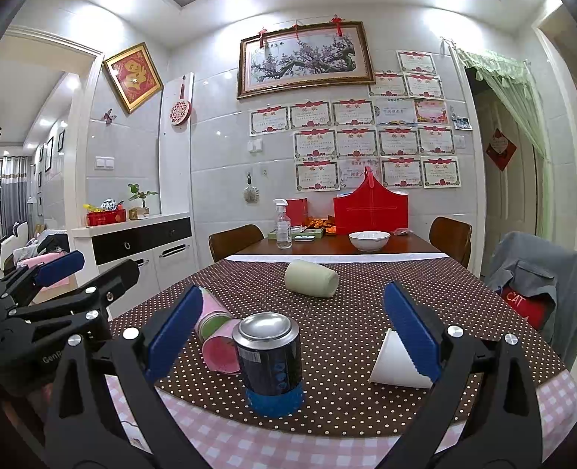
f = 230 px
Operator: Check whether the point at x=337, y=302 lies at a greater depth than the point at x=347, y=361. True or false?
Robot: True
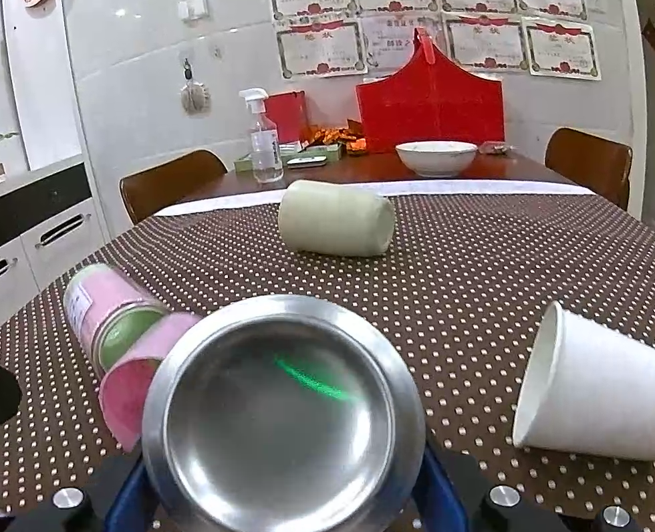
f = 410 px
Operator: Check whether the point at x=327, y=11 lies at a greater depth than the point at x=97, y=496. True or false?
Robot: True
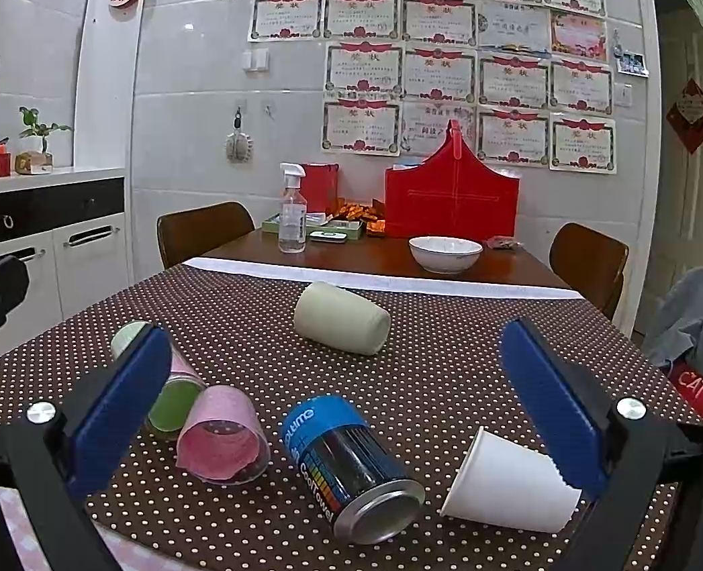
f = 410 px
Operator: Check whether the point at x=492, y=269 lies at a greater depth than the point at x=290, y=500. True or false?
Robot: True
